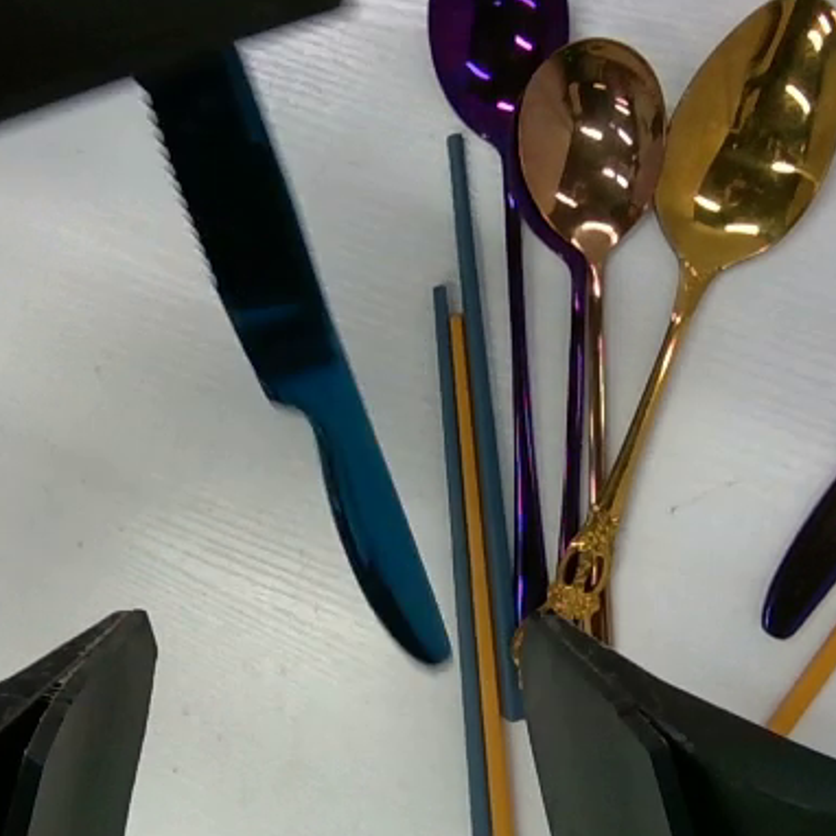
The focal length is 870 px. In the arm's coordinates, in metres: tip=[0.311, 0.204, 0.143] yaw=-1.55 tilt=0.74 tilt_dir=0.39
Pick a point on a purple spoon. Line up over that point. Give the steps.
Purple spoon: pixel (497, 44)
Going straight down, the gripper lands at: (473, 505)
Error right in the image ≈ 0.008 m
Error up in the image ≈ 0.131 m
Image right, in the arm's axes = (cos(yaw), sin(yaw)) = (cos(-1.55), sin(-1.55)) = (0.021, -1.000)
Image up, in the arm's axes = (-sin(yaw), cos(yaw)) = (1.000, 0.021)
Move = error right × image right + error up × image up = 0.008 × (0.021, -1.000) + 0.131 × (1.000, 0.021) = (0.131, -0.005) m
New position = tip + move = (0.311, 0.204) + (0.131, -0.005) = (0.442, 0.199) m
Length of the move = √(0.131² + (-0.005)²) = 0.131 m
Lined up already (within 0.02 m)? 0.131 ≥ 0.02, so no
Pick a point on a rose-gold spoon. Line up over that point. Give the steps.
Rose-gold spoon: pixel (591, 121)
Going straight down, the gripper lands at: (473, 505)
Error right in the image ≈ 0.033 m
Error up in the image ≈ 0.107 m
Image right, in the arm's axes = (cos(yaw), sin(yaw)) = (cos(-1.55), sin(-1.55)) = (0.021, -1.000)
Image up, in the arm's axes = (-sin(yaw), cos(yaw)) = (1.000, 0.021)
Move = error right × image right + error up × image up = 0.033 × (0.021, -1.000) + 0.107 × (1.000, 0.021) = (0.108, -0.031) m
New position = tip + move = (0.311, 0.204) + (0.108, -0.031) = (0.419, 0.173) m
Length of the move = √(0.108² + (-0.031)²) = 0.112 m
Lined up already (within 0.02 m)? 0.112 ≥ 0.02, so no
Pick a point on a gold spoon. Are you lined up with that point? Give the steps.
Gold spoon: pixel (760, 99)
Going straight down, the gripper lands at: (473, 505)
Error right in the image ≈ 0.073 m
Error up in the image ≈ 0.109 m
Image right, in the arm's axes = (cos(yaw), sin(yaw)) = (cos(-1.55), sin(-1.55)) = (0.021, -1.000)
Image up, in the arm's axes = (-sin(yaw), cos(yaw)) = (1.000, 0.021)
Move = error right × image right + error up × image up = 0.073 × (0.021, -1.000) + 0.109 × (1.000, 0.021) = (0.111, -0.071) m
New position = tip + move = (0.311, 0.204) + (0.111, -0.071) = (0.422, 0.133) m
Length of the move = √(0.111² + (-0.071)²) = 0.132 m
Lined up (within 0.02 m)? 0.132 ≥ 0.02, so no
